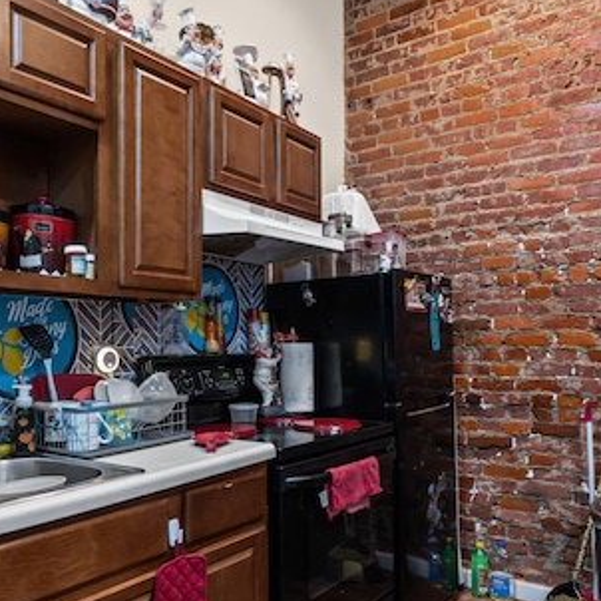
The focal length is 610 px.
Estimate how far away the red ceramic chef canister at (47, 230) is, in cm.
183.9
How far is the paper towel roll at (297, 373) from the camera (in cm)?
274.2
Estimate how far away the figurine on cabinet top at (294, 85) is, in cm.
285.5
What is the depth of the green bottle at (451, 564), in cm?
308.8
